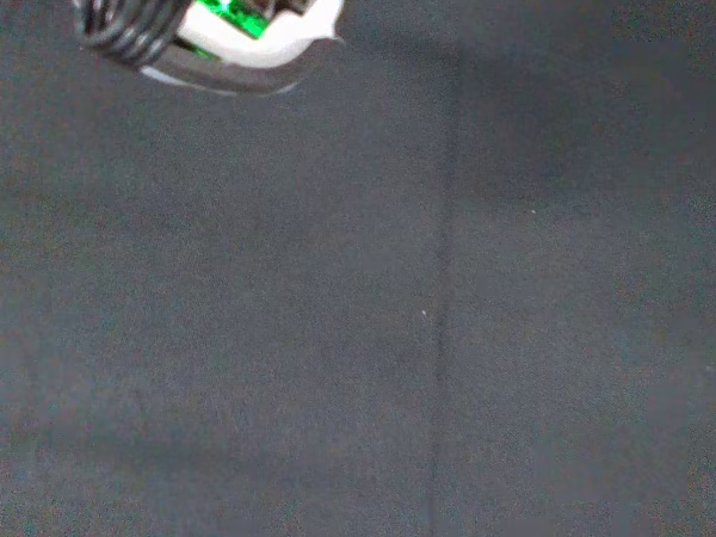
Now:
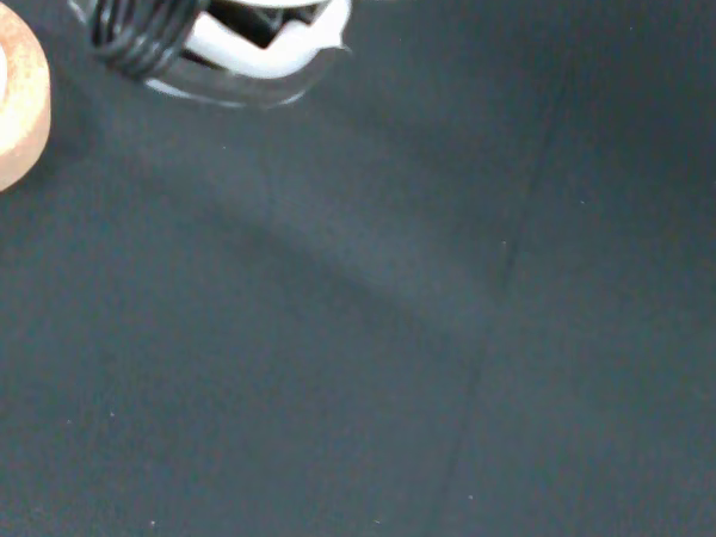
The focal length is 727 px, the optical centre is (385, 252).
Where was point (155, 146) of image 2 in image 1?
out of view
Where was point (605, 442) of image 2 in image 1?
out of view
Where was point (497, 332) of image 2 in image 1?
[448, 466]
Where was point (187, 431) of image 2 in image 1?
out of view
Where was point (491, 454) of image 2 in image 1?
out of view
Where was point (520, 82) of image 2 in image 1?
[391, 94]
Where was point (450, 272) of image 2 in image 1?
[348, 399]
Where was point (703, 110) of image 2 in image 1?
[670, 36]
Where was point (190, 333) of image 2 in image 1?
out of view
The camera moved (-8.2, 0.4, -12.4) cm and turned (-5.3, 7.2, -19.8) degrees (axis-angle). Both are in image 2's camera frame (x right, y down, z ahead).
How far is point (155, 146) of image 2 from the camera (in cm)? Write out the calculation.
Match in image 1: out of view, so can't triangulate
Depth by eye ≈ 30.9 cm
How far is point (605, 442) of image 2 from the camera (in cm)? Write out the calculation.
Match in image 1: out of view, so can't triangulate
Depth by eye ≈ 35.5 cm
